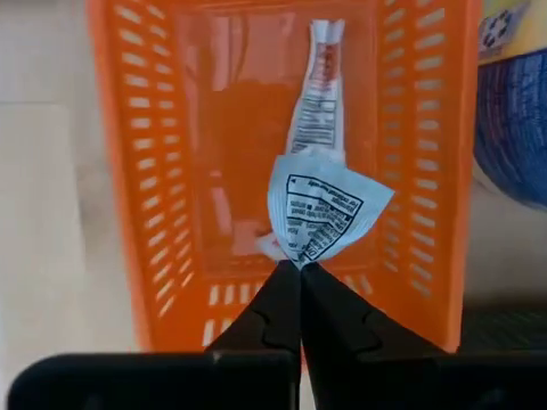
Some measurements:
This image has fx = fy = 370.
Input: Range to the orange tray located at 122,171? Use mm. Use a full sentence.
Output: Along the camera's viewing axis, the orange tray located at 122,171 is 115 millimeters out.
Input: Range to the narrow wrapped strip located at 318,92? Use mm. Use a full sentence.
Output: Along the camera's viewing axis, the narrow wrapped strip located at 318,92 is 159 millimeters out.
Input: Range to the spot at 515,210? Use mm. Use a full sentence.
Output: Along the camera's viewing axis, the spot at 515,210 is 181 millimeters out.
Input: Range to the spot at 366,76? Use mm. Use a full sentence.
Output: Along the camera's viewing axis, the spot at 366,76 is 162 millimeters out.
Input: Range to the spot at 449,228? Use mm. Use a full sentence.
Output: Along the camera's viewing axis, the spot at 449,228 is 124 millimeters out.
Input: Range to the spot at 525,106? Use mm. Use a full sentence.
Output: Along the camera's viewing axis, the spot at 525,106 is 117 millimeters out.
